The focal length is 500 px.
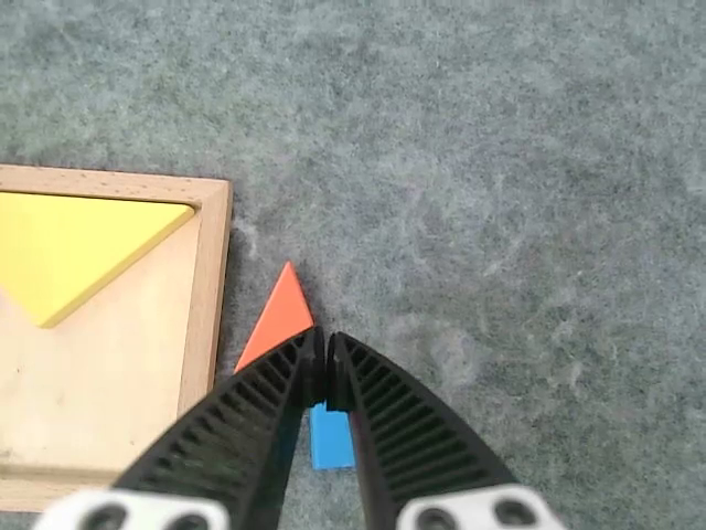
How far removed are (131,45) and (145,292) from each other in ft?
0.349

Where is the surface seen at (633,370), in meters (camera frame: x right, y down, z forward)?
(0.107, 0.042, 0.198)

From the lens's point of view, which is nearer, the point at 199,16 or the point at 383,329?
the point at 383,329

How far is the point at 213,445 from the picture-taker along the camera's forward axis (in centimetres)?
8.8

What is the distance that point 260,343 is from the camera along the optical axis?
182mm

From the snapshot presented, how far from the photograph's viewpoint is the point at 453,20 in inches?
8.83

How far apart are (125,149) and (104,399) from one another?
0.097m

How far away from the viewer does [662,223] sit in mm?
211

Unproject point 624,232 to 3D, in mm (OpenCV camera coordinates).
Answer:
(109, -14, 209)

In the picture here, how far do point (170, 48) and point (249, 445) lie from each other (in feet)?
0.608

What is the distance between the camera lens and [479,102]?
21.7 centimetres

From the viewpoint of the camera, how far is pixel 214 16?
216 mm

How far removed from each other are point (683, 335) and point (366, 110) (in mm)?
159

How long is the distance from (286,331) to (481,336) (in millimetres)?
76

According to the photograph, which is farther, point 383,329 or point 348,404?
point 383,329

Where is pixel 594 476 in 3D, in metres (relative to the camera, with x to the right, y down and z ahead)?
(0.087, 0.080, 0.189)

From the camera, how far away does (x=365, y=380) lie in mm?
112

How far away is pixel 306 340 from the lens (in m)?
0.128

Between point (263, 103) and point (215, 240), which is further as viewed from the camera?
point (263, 103)

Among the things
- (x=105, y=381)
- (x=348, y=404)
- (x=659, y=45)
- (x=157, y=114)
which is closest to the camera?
(x=348, y=404)

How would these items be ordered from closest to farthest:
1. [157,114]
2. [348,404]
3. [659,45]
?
[348,404]
[157,114]
[659,45]

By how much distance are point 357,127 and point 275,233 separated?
5.7 cm

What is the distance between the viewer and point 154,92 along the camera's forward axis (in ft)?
0.681
